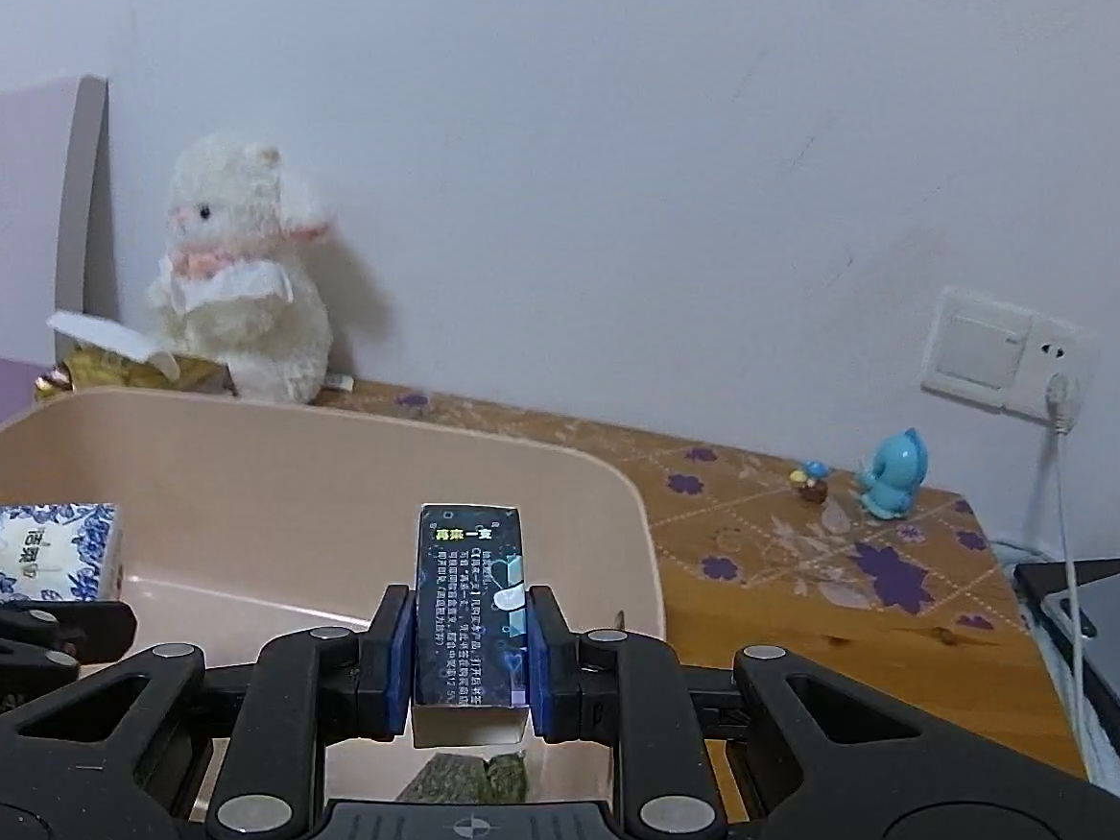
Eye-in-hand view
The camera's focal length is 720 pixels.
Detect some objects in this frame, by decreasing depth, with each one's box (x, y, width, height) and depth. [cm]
- small yellow blue toy: [789, 461, 42, 44], 51.2 cm
- white plush toy: [149, 134, 183, 268], 50.5 cm
- brown floral tablecloth: [320, 382, 703, 254], 48.4 cm
- white wall socket: [921, 288, 177, 132], 48.0 cm
- blue toy figurine: [857, 428, 71, 91], 47.3 cm
- white charging cable: [1047, 373, 42, 401], 45.5 cm

